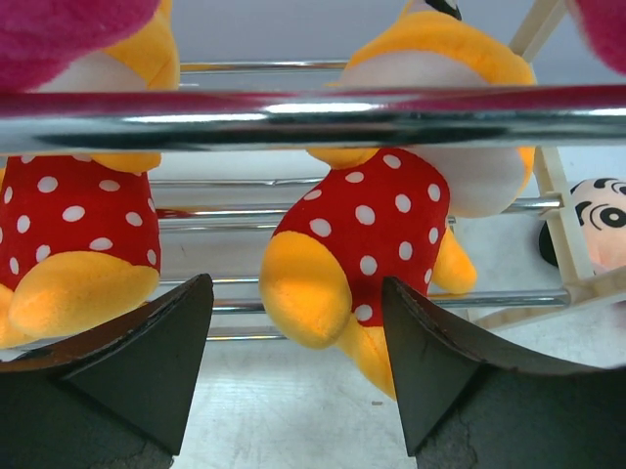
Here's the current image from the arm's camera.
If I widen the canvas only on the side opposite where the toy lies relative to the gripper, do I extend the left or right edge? right
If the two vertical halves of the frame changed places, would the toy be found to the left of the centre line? no
